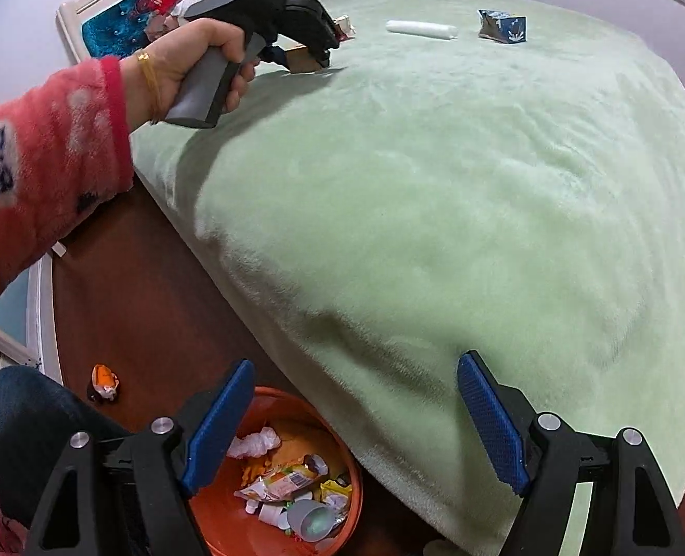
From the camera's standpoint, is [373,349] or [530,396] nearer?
[530,396]

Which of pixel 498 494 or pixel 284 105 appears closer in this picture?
pixel 498 494

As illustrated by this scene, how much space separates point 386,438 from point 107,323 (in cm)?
105.2

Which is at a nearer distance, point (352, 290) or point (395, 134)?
point (352, 290)

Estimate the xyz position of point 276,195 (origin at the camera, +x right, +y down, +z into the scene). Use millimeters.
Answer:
(-37, -46, 173)

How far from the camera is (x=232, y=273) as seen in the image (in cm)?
19.5

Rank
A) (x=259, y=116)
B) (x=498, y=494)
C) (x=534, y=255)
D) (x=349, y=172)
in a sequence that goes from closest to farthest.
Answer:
(x=498, y=494) < (x=534, y=255) < (x=349, y=172) < (x=259, y=116)

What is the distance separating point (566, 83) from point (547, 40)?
276mm

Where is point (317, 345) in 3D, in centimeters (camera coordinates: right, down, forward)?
(-1.3, 3.4, 15.7)

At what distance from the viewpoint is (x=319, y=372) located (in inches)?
6.74

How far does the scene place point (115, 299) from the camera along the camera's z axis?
0.89 meters

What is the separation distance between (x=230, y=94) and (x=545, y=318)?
0.26 m

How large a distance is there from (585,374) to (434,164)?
126 millimetres

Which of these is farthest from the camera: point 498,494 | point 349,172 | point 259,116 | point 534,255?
point 259,116

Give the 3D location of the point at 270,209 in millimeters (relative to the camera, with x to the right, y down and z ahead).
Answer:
(-40, -37, 170)

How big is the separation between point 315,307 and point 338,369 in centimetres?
3.3

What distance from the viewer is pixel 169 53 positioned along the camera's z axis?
0.16m

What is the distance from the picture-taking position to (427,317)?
0.12 m

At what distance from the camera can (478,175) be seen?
150mm

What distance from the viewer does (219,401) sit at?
8.3 centimetres

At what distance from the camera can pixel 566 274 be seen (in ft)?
0.37

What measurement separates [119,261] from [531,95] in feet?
4.19

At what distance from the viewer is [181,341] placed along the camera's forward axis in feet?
2.44
